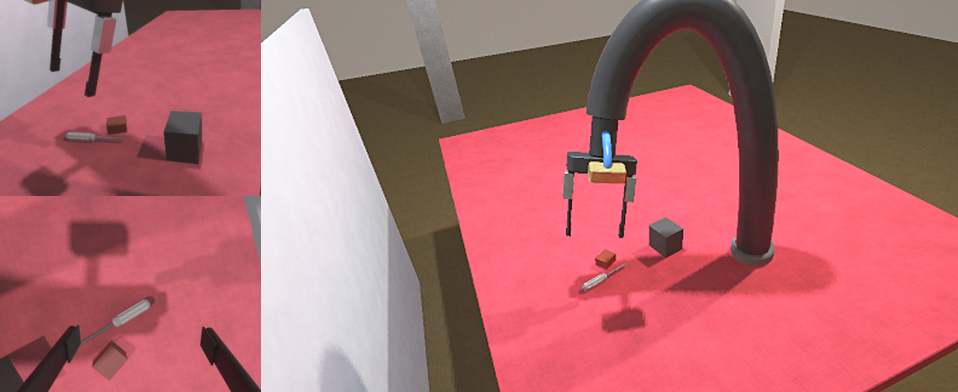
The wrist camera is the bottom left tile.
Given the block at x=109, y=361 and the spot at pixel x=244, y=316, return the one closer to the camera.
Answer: The block at x=109, y=361 is closer to the camera.
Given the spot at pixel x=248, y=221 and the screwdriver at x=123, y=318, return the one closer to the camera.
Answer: The screwdriver at x=123, y=318 is closer to the camera.
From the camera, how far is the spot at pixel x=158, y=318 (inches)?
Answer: It's roughly 11 in from the lens.
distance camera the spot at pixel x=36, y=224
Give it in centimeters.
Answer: About 24 cm from the camera.
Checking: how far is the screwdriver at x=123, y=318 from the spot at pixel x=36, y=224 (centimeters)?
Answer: approx 17 cm
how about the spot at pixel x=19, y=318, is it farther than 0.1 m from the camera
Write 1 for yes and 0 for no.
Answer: 1
